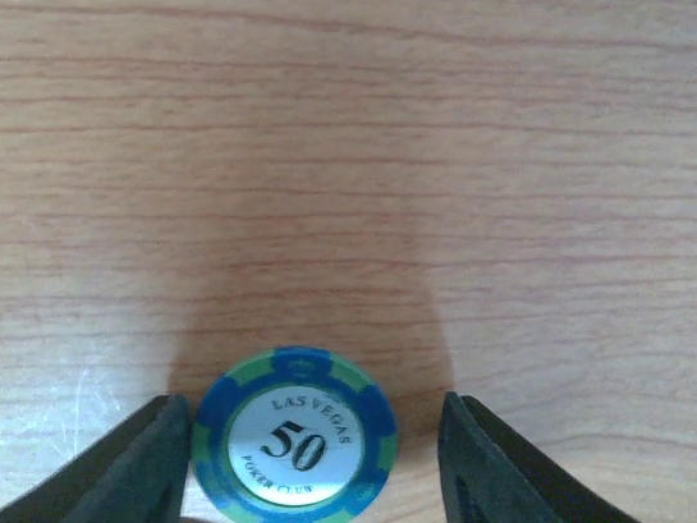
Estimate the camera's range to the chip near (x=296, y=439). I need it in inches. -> 4
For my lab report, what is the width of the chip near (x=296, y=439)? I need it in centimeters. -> 4
